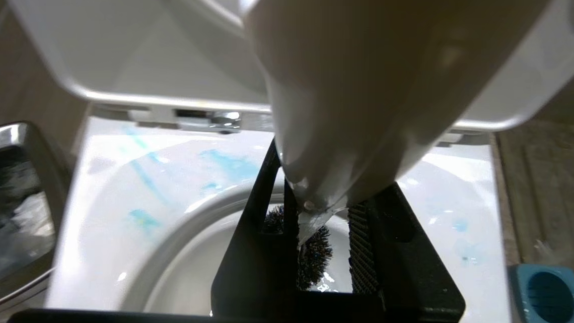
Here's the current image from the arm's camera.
- Which object has the greater depth, the point at <57, 30> or the point at <122, 144>?
(A) the point at <57, 30>
(B) the point at <122, 144>
- B
- Looking at this photo, what's the depth of the point at <128, 0>?
(A) 42 cm
(B) 20 cm
- B
- Tell me the distance from the viewpoint to the point at <520, 131>.
(A) 157 cm
(B) 82 cm
- B
- How much distance separates the camera from the point at <41, 95>?
(A) 65 cm
(B) 32 cm
(C) 132 cm
- A
- the point at <130, 277> further than 13 cm from cam
(A) Yes
(B) No
- A
- What's the range from the camera to the point at <287, 300>?
(A) 5 cm
(B) 7 cm
- B
- Tell me the distance between the point at <520, 131> and the point at <130, 277>.
(A) 33 cm
(B) 157 cm
(C) 93 cm
(D) 56 cm
- C
